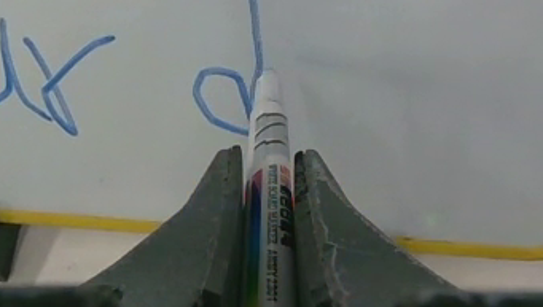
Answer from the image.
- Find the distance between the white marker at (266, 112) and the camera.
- 17.4 cm
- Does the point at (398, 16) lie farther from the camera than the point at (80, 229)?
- no
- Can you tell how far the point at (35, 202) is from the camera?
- 27.8 cm
